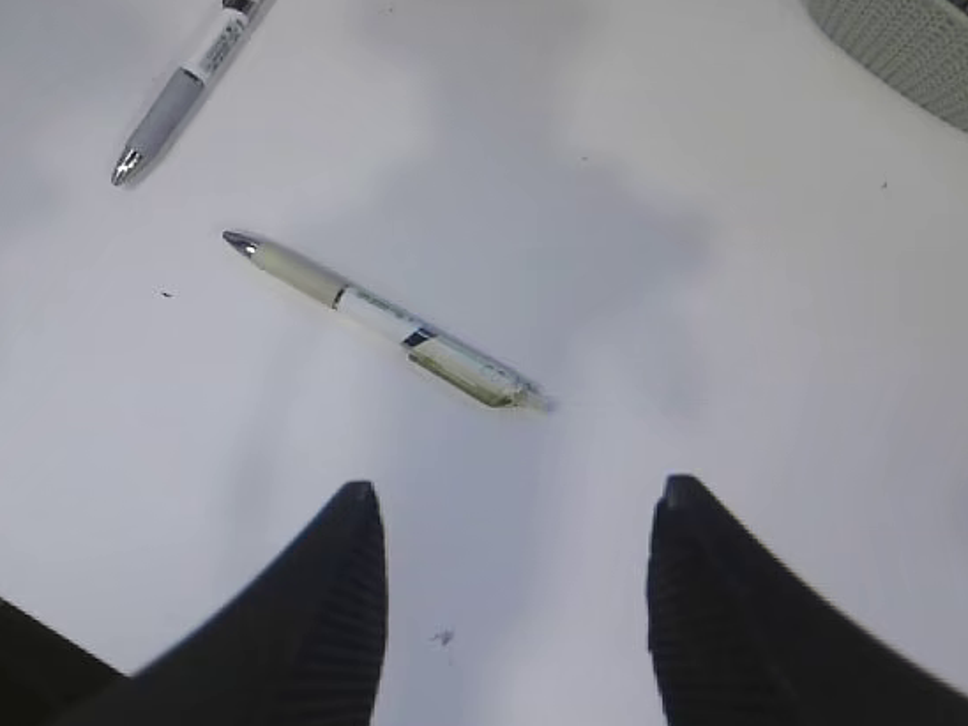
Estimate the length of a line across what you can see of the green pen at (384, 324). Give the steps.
Real size ≈ 14.9 cm
Endpoints: (223, 237), (543, 411)
Size in pixels = √((543 - 223)² + (411 - 237)²) = 364 px
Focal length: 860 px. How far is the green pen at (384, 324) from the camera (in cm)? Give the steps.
Distance from the camera = focal length × real size / size in pixels = 860 × 14.9 / 364 = 35.2 cm
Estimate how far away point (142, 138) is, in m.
0.358
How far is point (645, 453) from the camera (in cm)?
34.9
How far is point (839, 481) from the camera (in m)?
0.349
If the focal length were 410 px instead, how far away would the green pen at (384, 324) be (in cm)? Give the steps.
Distance from the camera = focal length × real size / size in pixels = 410 × 14.9 / 364 = 16.8 cm
